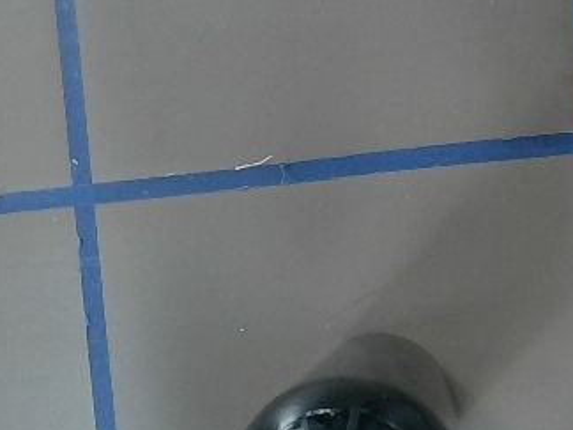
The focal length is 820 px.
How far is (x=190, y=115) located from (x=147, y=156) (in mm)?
28

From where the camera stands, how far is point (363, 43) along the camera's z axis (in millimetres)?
382

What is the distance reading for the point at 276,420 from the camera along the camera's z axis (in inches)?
8.97

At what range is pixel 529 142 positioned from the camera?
366mm

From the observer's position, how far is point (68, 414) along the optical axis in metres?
0.404

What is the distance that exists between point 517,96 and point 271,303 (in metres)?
0.148

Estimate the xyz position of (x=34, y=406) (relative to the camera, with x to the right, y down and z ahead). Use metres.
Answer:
(-0.124, 0.095, 0.407)

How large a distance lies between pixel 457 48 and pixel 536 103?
0.044 meters

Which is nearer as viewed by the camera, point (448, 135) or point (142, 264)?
point (448, 135)

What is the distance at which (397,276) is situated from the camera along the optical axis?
376 millimetres

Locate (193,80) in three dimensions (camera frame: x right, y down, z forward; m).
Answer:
(-0.043, -0.063, 0.396)

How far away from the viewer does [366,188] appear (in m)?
0.380

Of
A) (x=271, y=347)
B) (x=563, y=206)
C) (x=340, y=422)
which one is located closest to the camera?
(x=340, y=422)

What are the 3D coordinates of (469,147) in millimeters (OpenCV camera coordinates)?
(83, -31, 371)

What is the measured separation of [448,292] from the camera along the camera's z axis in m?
0.371

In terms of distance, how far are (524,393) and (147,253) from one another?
0.189 meters

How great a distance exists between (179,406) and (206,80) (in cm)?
15.6

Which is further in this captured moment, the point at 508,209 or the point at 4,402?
the point at 4,402

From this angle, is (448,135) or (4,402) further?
(4,402)

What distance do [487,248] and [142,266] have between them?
16.4 cm

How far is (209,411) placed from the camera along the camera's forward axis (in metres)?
0.391

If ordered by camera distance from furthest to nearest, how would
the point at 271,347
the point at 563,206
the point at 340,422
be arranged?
the point at 271,347 → the point at 563,206 → the point at 340,422

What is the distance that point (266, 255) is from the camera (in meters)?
0.388
